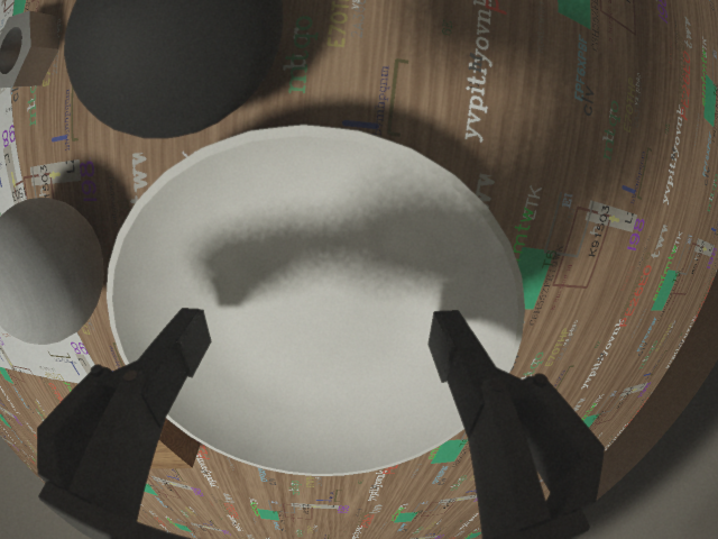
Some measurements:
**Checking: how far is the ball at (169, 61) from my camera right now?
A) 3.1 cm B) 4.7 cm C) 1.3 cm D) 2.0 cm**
B) 4.7 cm

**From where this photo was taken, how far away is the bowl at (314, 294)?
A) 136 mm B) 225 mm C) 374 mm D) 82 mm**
A) 136 mm

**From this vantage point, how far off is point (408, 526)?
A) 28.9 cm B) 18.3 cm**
A) 28.9 cm

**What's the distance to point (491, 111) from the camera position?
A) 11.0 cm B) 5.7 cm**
A) 11.0 cm

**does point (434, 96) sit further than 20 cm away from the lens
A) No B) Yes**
A) No

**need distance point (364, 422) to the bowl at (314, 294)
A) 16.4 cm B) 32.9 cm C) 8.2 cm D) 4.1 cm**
C) 8.2 cm

